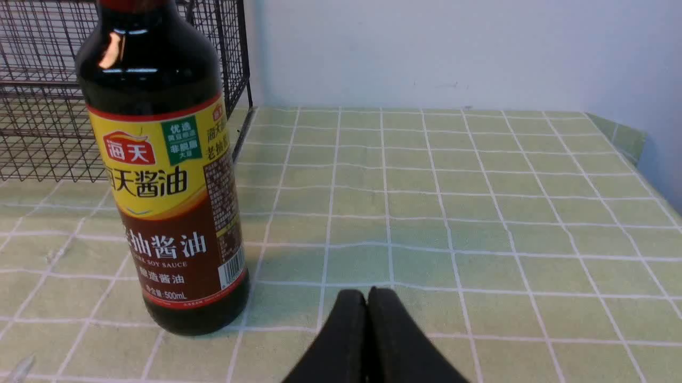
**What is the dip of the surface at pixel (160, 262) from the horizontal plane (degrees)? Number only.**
88

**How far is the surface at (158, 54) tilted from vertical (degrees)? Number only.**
41

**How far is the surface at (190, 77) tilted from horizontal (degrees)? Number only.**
77

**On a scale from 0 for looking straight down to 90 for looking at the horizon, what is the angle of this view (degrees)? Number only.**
55

